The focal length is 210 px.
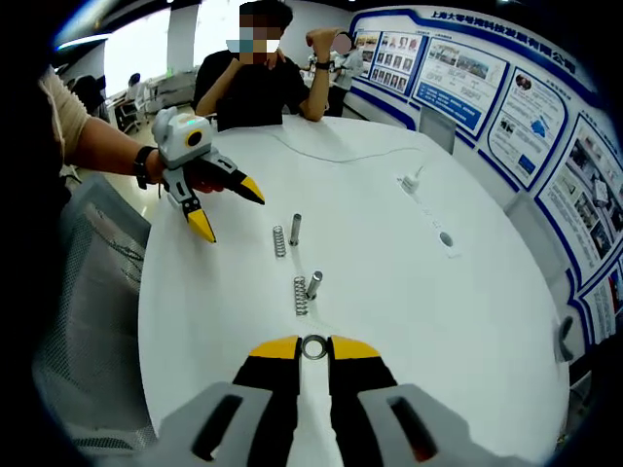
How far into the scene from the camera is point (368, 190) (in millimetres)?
449

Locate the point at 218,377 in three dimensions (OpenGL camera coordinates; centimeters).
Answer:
(-11.3, -16.0, -18.1)

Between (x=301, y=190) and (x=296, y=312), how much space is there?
0.250 metres

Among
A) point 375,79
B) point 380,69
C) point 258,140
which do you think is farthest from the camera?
point 375,79

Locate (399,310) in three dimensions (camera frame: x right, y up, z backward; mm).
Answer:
(126, -104, -277)

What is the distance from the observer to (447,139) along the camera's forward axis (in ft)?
4.093

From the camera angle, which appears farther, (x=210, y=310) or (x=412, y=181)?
(x=412, y=181)

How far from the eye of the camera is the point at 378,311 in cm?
27.1

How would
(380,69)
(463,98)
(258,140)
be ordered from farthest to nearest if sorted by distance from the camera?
(380,69)
(463,98)
(258,140)

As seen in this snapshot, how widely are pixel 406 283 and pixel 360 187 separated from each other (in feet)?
0.797

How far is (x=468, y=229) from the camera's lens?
0.449 meters

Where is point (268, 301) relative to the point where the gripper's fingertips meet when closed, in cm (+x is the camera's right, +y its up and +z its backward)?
(-6.6, -1.7, -13.1)

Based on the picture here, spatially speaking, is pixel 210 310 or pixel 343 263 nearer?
pixel 210 310

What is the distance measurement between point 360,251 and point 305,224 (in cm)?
10.5

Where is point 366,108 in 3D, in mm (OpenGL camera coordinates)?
(904, 2347, -3014)

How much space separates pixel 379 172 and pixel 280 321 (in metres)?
0.449

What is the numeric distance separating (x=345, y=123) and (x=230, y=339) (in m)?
0.829

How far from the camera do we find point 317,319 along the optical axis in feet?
0.828

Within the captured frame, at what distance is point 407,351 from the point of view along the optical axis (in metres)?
0.237

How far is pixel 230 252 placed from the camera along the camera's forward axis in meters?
0.292

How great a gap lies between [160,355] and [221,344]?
0.302 ft

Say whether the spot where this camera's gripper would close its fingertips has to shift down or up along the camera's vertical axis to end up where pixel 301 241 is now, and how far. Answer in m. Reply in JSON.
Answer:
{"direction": "up", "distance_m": 0.060}

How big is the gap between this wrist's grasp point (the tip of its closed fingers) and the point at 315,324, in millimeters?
130

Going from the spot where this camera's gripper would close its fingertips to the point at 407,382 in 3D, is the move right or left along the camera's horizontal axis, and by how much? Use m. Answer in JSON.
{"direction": "right", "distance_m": 0.120}

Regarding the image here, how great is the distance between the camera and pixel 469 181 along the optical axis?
679mm

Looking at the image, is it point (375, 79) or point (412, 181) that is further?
point (375, 79)

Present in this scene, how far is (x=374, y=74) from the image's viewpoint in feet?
8.350
